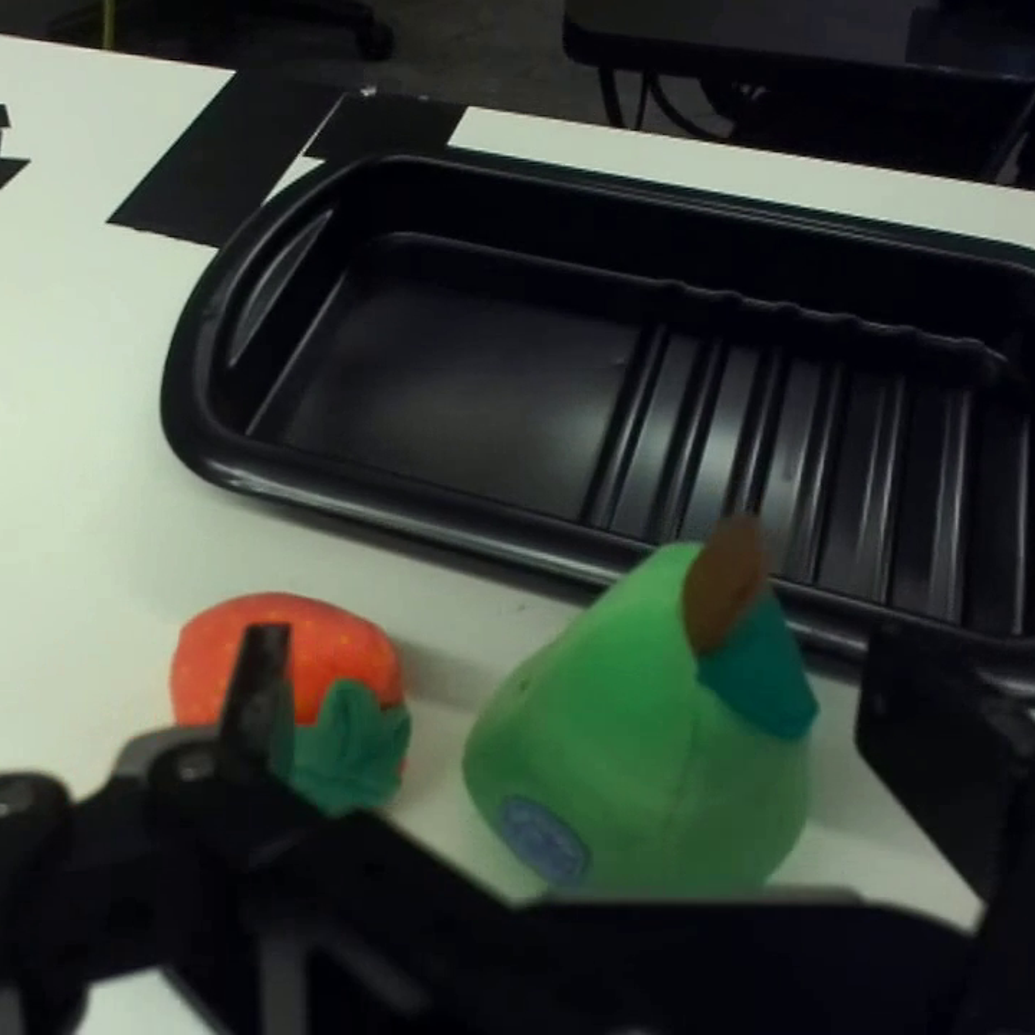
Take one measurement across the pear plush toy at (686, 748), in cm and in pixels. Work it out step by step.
Physical size ≈ 5.4 cm
Opposite edges: (575, 619), (781, 859)
Size in the image = √((781 - 575)² + (859 - 619)²) = 316 px
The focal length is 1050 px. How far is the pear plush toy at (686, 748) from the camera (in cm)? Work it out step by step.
Depth = focal length · physical size / size in the image = 1050 · 5.4 / 316 = 17.9 cm
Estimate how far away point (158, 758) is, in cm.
11.6
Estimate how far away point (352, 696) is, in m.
0.21
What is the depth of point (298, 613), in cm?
21.8
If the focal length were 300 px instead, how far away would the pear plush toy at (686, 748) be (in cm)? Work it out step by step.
Depth = focal length · physical size / size in the image = 300 · 5.4 / 316 = 5.1 cm
